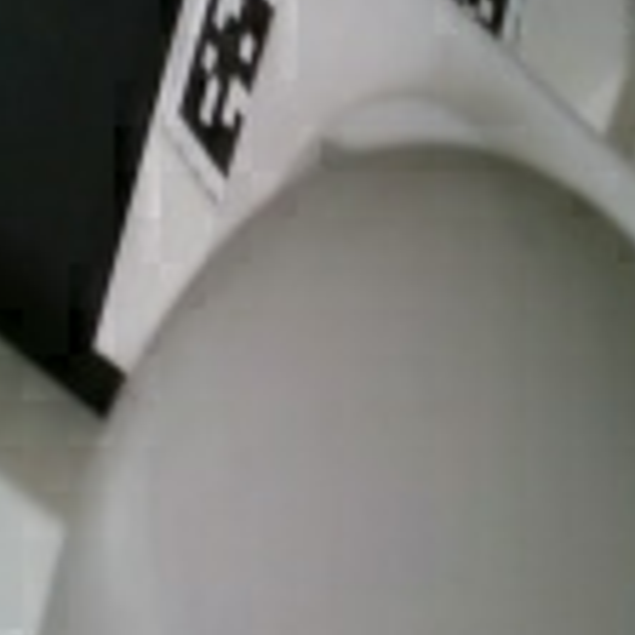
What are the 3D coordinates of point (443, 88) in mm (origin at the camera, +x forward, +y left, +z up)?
(123, -17, 18)

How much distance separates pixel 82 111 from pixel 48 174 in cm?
1.1

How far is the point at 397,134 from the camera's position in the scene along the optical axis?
12.3 cm

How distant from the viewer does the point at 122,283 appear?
18.3 cm

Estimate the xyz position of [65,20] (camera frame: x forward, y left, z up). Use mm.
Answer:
(183, 50, 34)

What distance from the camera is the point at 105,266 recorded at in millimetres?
191

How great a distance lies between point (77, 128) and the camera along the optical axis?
0.612ft

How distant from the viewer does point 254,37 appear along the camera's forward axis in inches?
6.55

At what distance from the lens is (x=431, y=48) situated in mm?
122

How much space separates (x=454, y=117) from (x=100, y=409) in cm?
10.3

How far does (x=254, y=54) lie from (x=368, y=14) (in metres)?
0.049

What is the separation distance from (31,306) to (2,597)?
0.039m

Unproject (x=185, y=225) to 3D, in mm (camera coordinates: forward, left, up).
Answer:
(177, 26, 10)

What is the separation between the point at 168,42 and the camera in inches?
7.20

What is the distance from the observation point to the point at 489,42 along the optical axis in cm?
12.3

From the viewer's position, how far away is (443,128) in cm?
12.3
